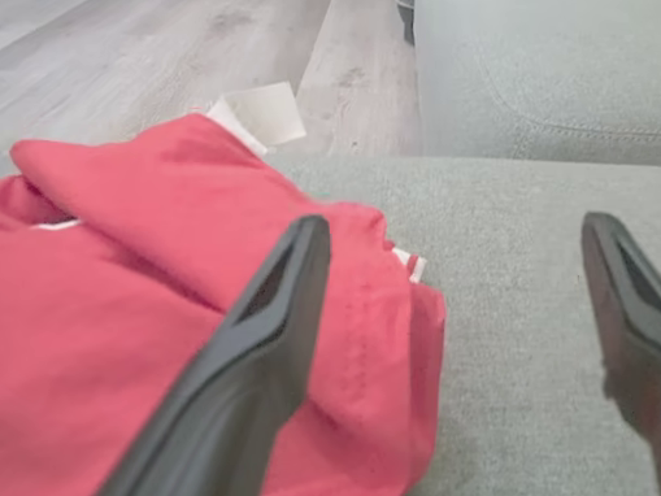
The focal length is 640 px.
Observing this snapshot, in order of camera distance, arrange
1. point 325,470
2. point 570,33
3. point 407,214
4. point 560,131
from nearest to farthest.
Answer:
point 325,470 → point 407,214 → point 560,131 → point 570,33

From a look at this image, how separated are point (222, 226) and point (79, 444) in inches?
2.61

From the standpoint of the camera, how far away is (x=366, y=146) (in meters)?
1.21

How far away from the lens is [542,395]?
208mm

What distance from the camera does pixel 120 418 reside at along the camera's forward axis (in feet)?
0.51

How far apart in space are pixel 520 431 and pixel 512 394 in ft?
0.05

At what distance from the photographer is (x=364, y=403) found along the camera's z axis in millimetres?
155

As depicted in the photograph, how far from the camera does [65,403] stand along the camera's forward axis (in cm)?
15.7

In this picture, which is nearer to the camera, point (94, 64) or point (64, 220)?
point (64, 220)

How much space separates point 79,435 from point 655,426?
0.12 m

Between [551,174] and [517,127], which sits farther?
[517,127]

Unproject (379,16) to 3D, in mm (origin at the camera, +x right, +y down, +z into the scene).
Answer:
(153, -734, 1962)

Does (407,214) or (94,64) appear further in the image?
(94,64)

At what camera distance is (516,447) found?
0.19 meters

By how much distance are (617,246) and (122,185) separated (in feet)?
0.53

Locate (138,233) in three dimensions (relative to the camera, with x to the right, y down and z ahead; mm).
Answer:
(-53, -5, 193)

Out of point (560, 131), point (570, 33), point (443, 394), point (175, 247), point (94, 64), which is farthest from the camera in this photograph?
point (94, 64)

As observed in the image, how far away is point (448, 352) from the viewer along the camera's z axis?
228 mm

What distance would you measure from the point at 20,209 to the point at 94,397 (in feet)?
0.38

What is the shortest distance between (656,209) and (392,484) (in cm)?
23.2

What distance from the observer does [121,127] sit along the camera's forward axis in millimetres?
1286

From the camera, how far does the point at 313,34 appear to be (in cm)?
179.3

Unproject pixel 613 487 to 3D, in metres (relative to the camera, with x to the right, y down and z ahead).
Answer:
(0.082, 0.071, 0.179)
